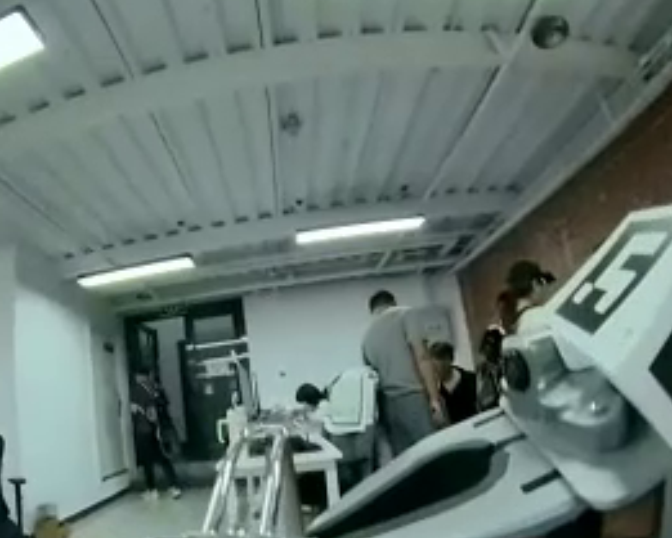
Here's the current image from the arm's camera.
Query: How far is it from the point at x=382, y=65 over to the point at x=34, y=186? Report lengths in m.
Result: 2.600 m
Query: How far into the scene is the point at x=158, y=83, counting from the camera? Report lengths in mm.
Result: 2042 mm
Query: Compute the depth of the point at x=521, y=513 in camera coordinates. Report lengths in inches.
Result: 4.3 in
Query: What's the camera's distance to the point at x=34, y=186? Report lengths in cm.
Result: 248.7 cm
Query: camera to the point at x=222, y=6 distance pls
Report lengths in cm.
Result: 182.2 cm
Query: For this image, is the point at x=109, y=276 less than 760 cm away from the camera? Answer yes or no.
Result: Yes
